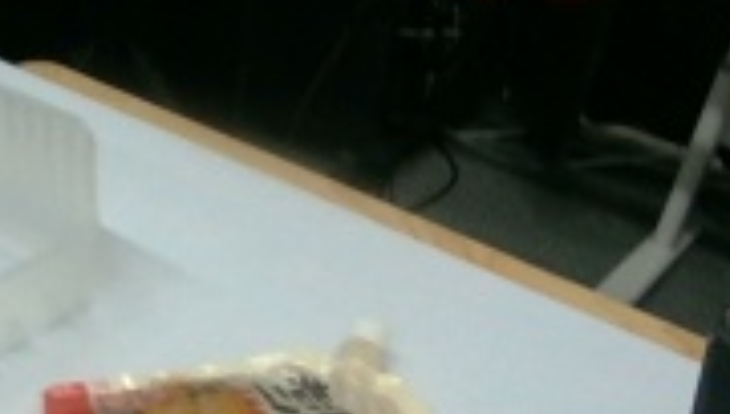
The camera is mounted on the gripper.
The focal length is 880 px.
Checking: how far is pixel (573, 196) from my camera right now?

Roughly 1942 mm from the viewpoint.

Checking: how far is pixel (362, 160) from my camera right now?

Roughly 1790 mm from the viewpoint.

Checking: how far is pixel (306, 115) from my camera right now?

Roughly 1722 mm from the viewpoint.

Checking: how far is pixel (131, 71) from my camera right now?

Roughly 1709 mm from the viewpoint.

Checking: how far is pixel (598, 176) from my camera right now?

Roughly 2040 mm from the viewpoint.

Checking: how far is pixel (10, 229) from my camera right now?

Roughly 466 mm from the viewpoint.

